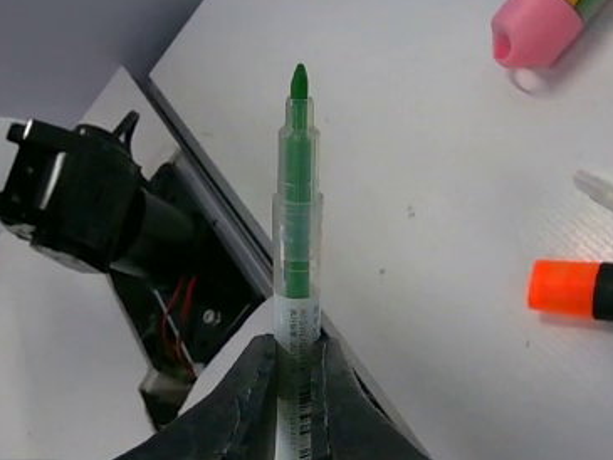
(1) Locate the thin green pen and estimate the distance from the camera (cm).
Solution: (298, 232), 13.1 centimeters
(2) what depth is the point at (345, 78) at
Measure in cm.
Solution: 48.7 centimeters.
